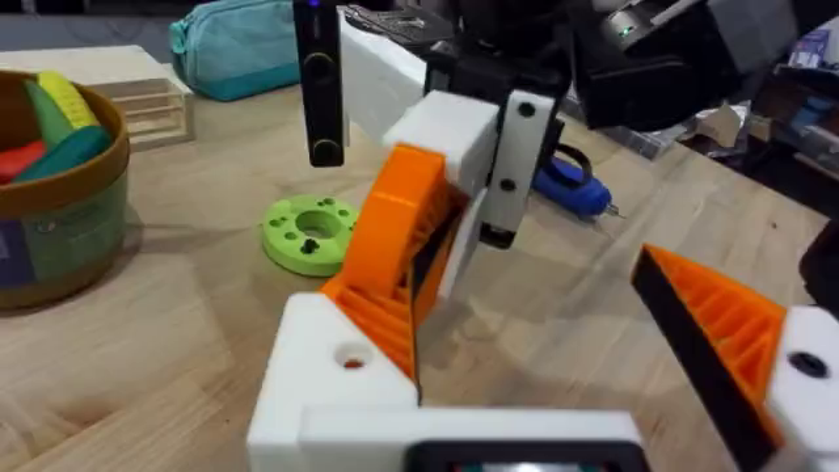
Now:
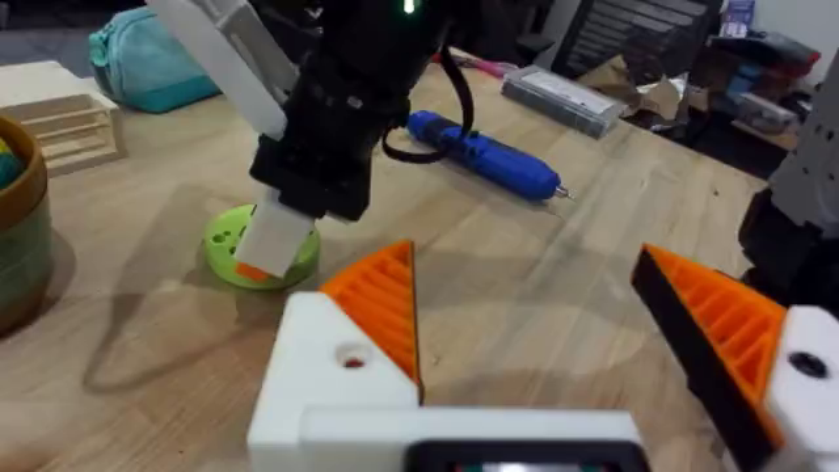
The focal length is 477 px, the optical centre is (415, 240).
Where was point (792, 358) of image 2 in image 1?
on the gripper
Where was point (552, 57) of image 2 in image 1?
hidden
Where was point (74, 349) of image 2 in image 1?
[137, 313]
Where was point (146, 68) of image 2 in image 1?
[219, 58]
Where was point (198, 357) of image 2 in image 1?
[249, 333]
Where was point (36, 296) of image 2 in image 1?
[108, 260]
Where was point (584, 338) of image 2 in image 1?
[625, 358]
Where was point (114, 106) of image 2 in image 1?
[189, 91]
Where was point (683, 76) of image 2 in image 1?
[745, 104]
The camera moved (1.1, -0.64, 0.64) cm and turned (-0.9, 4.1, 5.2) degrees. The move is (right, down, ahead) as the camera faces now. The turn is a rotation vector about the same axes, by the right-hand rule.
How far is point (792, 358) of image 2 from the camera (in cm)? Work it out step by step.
Match in image 1: it moves with the camera, so can't triangulate
Estimated depth ≈ 12.0 cm
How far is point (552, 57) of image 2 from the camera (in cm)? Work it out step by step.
Match in image 1: hidden, so can't triangulate
Estimated depth ≈ 189.6 cm
